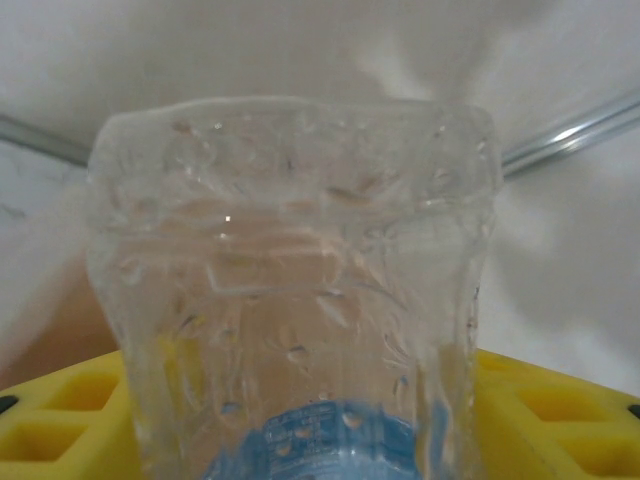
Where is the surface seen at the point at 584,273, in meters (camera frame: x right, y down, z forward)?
(0.357, 0.047, 0.521)

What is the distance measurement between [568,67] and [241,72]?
367 millimetres

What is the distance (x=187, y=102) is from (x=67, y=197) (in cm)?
17.0

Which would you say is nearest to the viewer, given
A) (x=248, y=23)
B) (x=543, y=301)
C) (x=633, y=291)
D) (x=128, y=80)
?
(x=248, y=23)

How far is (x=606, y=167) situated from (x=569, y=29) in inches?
8.92

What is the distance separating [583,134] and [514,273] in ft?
0.711

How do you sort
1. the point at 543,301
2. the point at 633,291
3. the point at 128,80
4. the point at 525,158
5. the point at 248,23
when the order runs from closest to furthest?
the point at 248,23
the point at 128,80
the point at 633,291
the point at 543,301
the point at 525,158

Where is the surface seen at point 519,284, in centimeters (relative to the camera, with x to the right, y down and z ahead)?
(29.5, 6.8, 57.3)

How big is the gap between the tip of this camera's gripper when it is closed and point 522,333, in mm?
554

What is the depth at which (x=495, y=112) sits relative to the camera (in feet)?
1.646

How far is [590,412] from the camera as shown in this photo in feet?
0.206

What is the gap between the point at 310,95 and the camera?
442 millimetres

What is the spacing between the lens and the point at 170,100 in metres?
0.427

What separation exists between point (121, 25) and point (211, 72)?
0.088 metres

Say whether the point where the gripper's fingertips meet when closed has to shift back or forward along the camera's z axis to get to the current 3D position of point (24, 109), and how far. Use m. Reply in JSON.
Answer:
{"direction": "forward", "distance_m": 0.321}

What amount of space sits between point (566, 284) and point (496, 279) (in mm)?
94

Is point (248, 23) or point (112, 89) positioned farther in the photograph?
point (112, 89)

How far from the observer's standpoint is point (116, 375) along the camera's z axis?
73 mm

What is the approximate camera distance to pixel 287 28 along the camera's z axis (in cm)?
35.9

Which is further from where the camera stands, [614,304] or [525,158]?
[525,158]

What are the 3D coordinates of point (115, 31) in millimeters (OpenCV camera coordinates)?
(-180, -184, 344)

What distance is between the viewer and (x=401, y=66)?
0.416 meters

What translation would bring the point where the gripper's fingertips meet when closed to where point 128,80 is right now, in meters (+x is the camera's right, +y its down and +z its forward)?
(-0.194, -0.190, 0.300)

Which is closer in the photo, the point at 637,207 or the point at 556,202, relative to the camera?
the point at 637,207

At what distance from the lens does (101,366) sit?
0.077m

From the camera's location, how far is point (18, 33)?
33.7 cm

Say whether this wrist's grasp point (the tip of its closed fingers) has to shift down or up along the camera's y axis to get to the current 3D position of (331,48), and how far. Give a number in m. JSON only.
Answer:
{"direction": "up", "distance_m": 0.217}
